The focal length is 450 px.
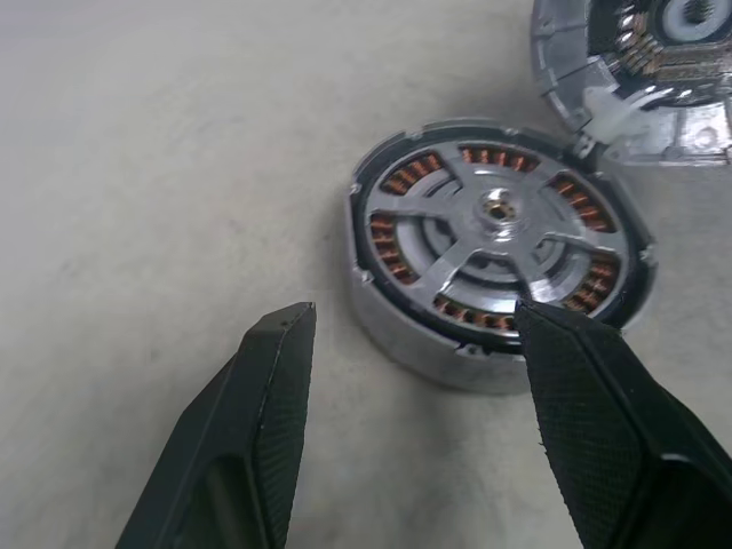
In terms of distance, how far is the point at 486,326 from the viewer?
0.111 m

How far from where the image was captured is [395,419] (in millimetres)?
125

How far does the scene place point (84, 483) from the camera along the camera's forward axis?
4.42 inches

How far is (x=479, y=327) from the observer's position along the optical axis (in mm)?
110

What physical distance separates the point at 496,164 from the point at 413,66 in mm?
120

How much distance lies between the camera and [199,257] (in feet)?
0.522

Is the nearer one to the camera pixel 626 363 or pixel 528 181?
pixel 626 363

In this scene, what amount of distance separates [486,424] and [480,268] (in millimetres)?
44

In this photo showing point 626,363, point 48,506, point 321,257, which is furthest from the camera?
point 321,257

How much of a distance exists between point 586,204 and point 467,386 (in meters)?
0.066

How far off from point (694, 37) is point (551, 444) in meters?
0.117

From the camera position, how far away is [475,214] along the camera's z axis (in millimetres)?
128

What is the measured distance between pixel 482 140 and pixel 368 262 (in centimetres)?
6.2

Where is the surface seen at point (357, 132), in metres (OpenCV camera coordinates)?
(-0.004, -0.065, 0.201)

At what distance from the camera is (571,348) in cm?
7.6

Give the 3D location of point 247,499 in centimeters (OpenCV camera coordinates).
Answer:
(-1.6, 3.1, 6.2)

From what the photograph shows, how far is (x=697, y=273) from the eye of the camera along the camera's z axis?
0.158m

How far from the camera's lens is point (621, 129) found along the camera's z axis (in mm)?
136

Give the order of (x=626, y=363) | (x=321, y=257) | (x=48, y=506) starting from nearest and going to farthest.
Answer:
(x=626, y=363)
(x=48, y=506)
(x=321, y=257)

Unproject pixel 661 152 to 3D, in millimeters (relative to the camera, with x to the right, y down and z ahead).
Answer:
(89, -38, 134)

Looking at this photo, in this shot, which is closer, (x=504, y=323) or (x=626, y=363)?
(x=626, y=363)

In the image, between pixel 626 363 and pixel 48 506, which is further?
pixel 48 506
